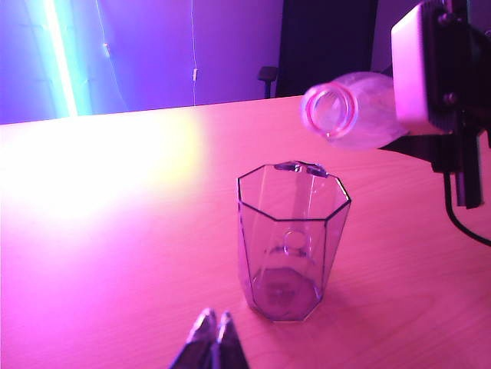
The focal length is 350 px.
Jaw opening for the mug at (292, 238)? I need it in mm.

71mm.

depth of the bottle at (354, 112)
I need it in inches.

8.6in.

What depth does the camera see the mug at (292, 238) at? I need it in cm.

22.2cm.

